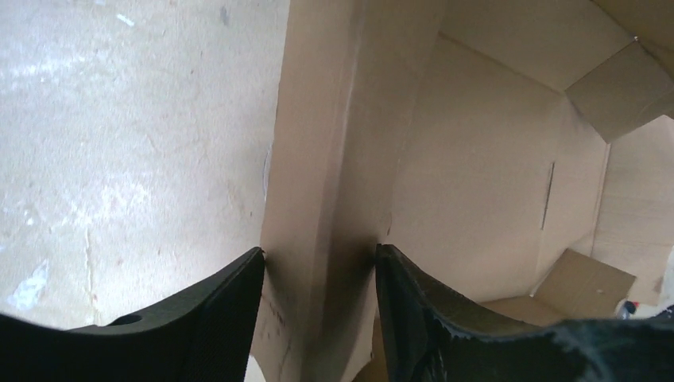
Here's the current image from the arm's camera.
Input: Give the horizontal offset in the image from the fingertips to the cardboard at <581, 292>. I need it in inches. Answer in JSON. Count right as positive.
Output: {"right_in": 8.7}
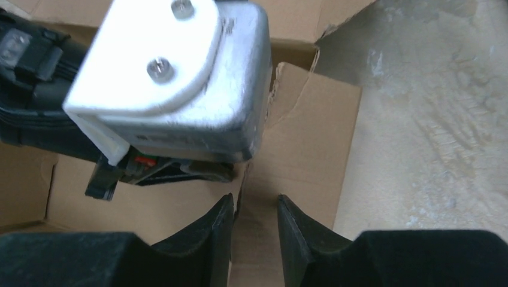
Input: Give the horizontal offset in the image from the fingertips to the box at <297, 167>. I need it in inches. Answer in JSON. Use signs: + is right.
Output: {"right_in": 1.0}
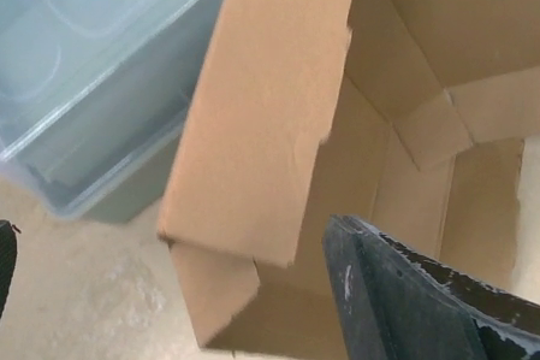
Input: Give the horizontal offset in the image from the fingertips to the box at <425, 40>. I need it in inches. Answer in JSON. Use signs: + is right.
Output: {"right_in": 7.2}
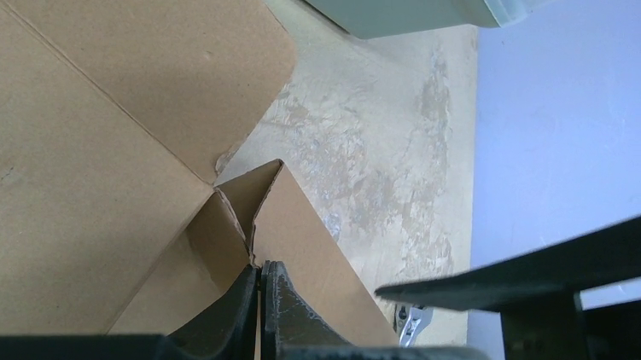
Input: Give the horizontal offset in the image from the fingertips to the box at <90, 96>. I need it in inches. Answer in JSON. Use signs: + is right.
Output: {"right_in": -2.0}
